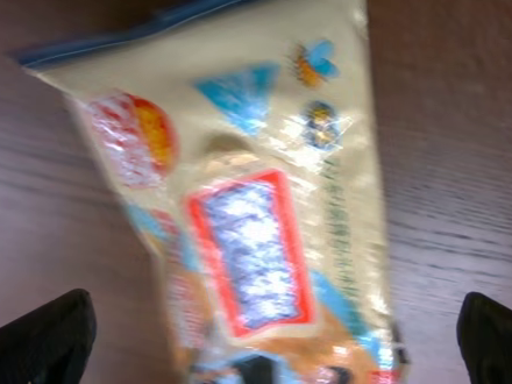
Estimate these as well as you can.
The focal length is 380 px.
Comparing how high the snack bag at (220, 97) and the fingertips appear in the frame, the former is higher.
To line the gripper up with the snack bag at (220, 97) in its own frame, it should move 0.02 metres to the left and 0.04 metres up.
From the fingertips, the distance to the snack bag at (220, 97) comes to 0.08 metres.
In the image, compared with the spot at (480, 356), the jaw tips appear higher.
